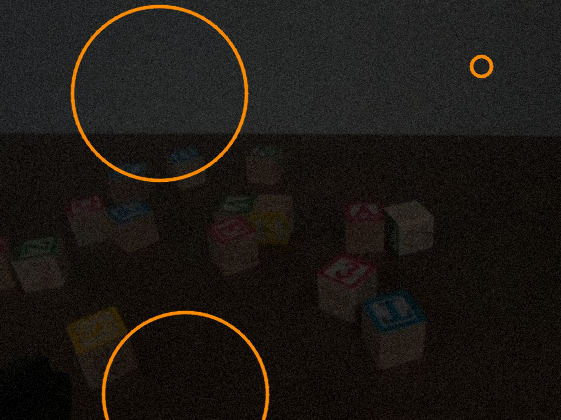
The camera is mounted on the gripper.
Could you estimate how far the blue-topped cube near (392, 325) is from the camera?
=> 299mm
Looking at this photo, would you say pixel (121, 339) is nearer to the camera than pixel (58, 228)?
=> yes
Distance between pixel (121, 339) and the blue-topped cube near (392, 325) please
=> 162mm
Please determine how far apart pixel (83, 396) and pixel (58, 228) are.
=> 215mm
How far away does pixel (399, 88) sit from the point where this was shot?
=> 580mm
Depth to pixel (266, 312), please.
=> 364mm
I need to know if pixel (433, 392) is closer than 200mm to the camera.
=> no
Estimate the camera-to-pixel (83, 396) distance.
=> 316mm
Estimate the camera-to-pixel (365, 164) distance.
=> 548mm
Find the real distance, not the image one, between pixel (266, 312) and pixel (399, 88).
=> 334mm
